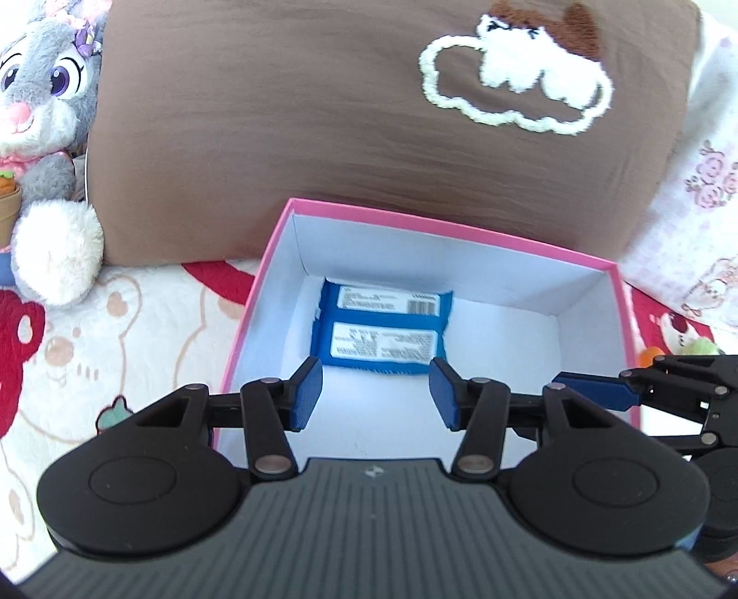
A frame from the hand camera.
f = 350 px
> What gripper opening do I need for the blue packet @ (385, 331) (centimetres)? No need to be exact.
7 centimetres.
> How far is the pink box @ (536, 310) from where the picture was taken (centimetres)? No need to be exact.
34 centimetres.
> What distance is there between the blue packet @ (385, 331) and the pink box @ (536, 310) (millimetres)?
168 millimetres.
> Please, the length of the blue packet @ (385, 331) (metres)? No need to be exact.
0.11 metres.
